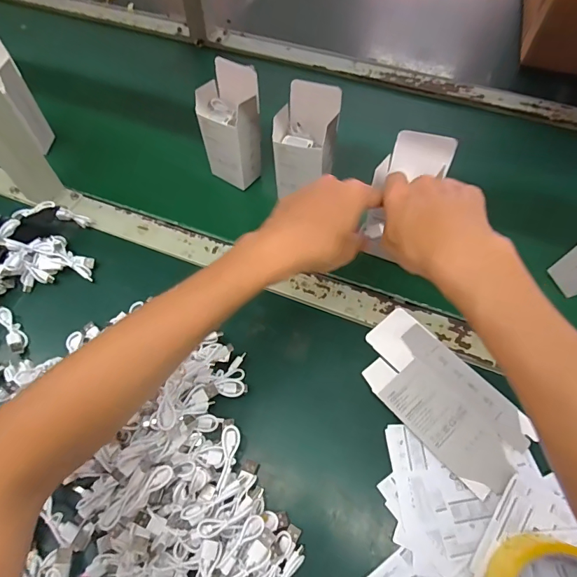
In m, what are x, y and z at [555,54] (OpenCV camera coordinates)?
(0.419, -0.366, 0.638)

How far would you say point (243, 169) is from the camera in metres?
0.551

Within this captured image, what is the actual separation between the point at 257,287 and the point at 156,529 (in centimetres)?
22.4

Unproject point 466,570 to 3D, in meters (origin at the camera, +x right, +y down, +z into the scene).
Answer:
(0.151, 0.240, 0.347)

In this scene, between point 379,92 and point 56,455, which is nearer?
point 56,455

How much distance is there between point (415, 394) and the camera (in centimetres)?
41.4

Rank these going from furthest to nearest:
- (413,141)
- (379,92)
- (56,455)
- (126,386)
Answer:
(379,92) → (413,141) → (126,386) → (56,455)

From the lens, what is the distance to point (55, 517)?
14.03 inches

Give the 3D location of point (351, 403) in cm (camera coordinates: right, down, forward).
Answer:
(6.5, 12.0, 42.4)

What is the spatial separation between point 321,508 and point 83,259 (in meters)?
0.391

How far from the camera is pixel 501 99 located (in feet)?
2.149

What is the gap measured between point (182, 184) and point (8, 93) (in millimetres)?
333

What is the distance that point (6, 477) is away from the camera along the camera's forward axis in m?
0.235

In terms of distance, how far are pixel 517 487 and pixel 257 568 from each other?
0.786 feet

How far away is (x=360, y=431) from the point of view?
1.349 feet

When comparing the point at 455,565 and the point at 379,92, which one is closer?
the point at 455,565

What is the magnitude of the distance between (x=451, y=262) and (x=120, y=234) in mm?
414

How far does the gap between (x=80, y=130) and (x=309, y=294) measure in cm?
47.9

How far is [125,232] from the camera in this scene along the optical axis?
0.533 m

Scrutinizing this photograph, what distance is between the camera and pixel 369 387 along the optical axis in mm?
427

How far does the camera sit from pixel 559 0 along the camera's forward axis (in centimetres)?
60.1

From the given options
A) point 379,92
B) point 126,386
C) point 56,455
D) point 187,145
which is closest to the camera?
point 56,455

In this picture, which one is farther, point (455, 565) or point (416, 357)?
point (416, 357)
